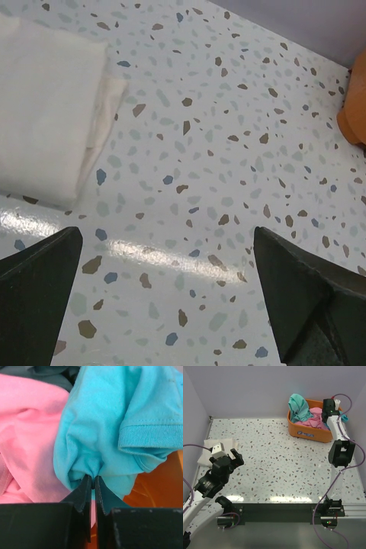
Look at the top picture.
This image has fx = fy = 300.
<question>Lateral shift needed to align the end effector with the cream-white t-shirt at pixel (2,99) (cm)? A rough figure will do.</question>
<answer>19 cm left</answer>
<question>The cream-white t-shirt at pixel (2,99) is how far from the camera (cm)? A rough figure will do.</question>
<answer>Approximately 33 cm</answer>
